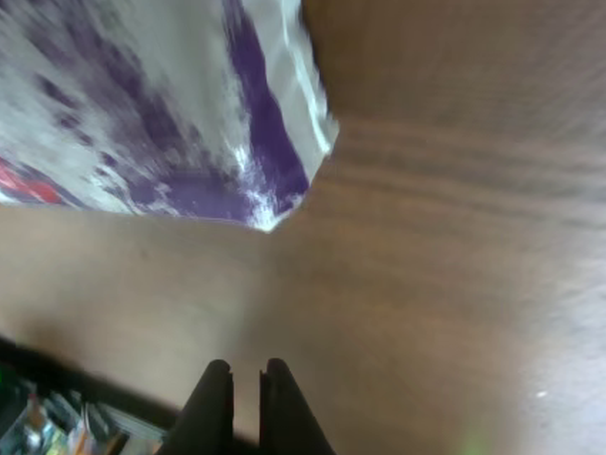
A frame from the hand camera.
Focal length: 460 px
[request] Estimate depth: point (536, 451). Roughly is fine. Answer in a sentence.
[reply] It's 26 centimetres away.
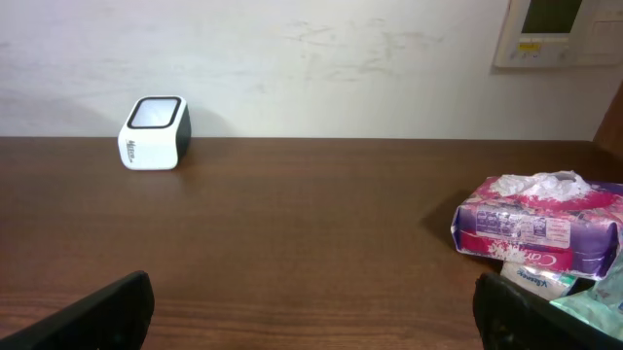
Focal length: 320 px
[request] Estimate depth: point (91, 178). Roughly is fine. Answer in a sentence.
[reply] It's 49 centimetres away.
